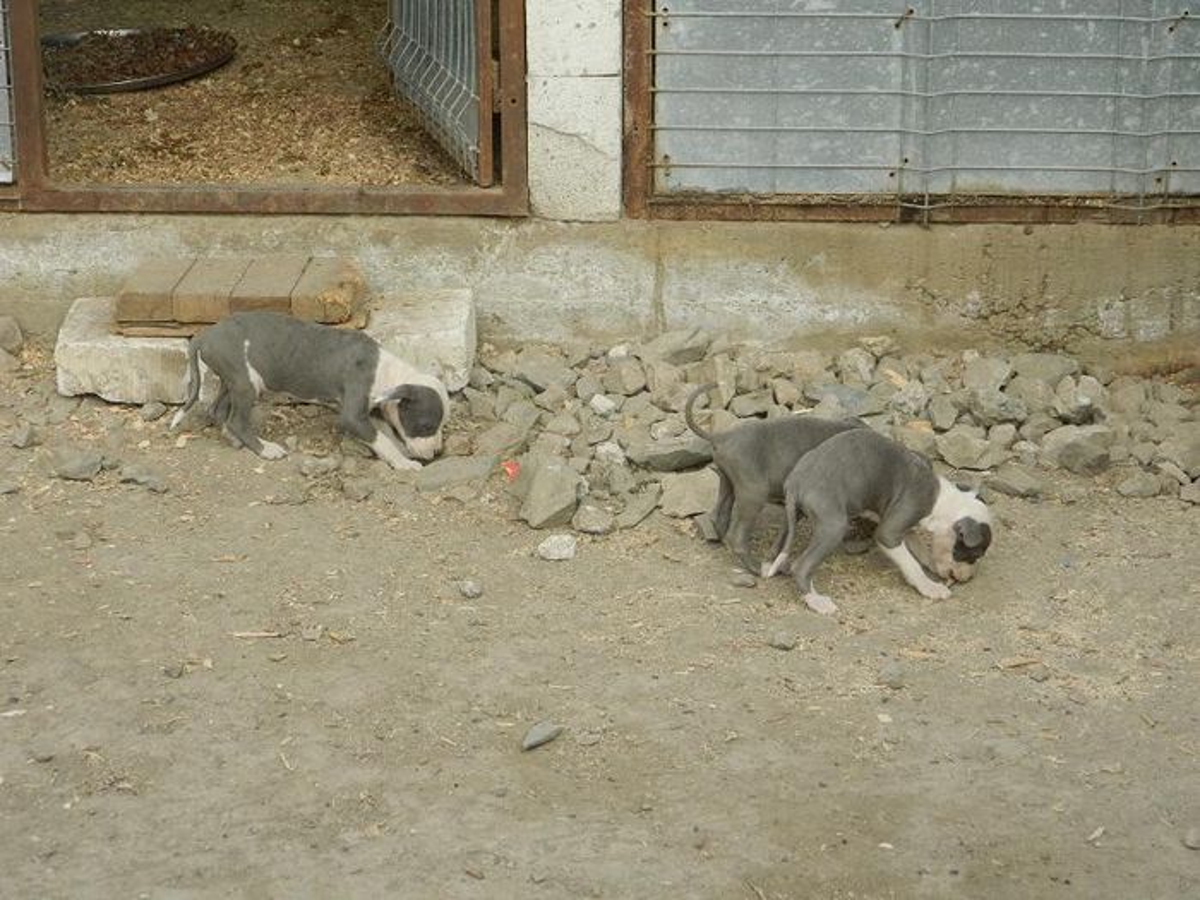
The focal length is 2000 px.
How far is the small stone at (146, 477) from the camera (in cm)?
804.7
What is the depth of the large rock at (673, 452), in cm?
808.6
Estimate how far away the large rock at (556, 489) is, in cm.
770.7
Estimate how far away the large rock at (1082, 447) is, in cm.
818.8
